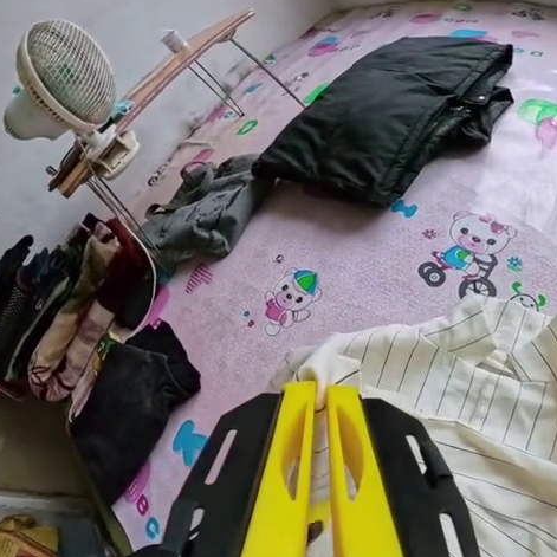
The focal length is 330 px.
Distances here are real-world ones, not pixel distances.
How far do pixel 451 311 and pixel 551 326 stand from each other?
12.3cm

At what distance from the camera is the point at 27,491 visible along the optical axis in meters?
1.301

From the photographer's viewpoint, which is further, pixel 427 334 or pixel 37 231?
pixel 37 231

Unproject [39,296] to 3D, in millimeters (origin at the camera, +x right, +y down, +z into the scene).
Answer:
(-621, 3, 758)

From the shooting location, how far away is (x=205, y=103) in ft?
4.411

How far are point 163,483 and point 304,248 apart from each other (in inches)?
19.59

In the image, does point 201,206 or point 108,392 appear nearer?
point 108,392

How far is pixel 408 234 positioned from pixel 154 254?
0.594 m

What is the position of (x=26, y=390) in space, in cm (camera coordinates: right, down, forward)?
(-107.9, 38.1, 113.0)

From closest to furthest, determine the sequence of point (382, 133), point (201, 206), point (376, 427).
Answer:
1. point (376, 427)
2. point (382, 133)
3. point (201, 206)

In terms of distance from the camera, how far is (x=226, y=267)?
0.711 metres

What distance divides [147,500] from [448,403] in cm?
55.5

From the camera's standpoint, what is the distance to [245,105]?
4.006 feet

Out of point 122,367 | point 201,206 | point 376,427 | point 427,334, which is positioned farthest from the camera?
point 201,206

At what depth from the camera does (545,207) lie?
40.9cm

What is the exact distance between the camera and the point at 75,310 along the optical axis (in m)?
0.816

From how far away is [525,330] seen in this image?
12.88 inches

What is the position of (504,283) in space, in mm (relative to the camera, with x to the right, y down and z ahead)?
(297, -11, 385)

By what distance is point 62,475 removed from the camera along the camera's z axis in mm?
1431

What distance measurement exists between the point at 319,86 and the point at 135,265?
749 millimetres

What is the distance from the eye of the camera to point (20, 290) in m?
0.715

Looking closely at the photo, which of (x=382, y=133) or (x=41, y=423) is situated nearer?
(x=382, y=133)

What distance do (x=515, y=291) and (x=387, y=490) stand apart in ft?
1.373
